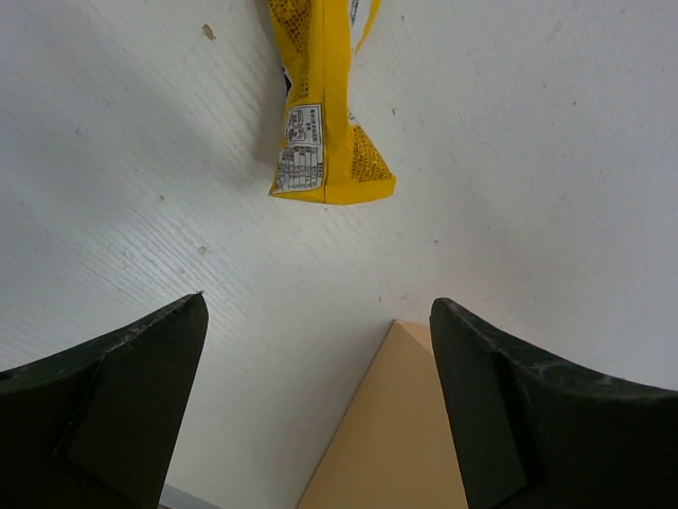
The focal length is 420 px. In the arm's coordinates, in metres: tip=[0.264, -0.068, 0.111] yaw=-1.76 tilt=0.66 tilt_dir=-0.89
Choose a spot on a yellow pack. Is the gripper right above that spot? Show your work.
Yellow pack: pixel (331, 163)
Going straight down, the gripper lands at: (244, 229)
Gap right in the image ≈ 0.031 m
Gap up in the image ≈ 0.041 m
Image right, in the arm's axes = (cos(yaw), sin(yaw)) = (cos(-1.76), sin(-1.76)) = (-0.188, -0.982)
Image up, in the arm's axes = (-sin(yaw), cos(yaw)) = (0.982, -0.188)
Move = gap right * image right + gap up * image up = 0.031 * (-0.188, -0.982) + 0.041 * (0.982, -0.188) = (0.034, -0.038) m
New position = tip + move = (0.264, -0.068) + (0.034, -0.038) = (0.298, -0.106) m
Distance to move = sqrt(0.034^2 + (-0.038)^2) = 0.051 m
Lined up (within 0.02 m)? 0.051 >= 0.02, so no
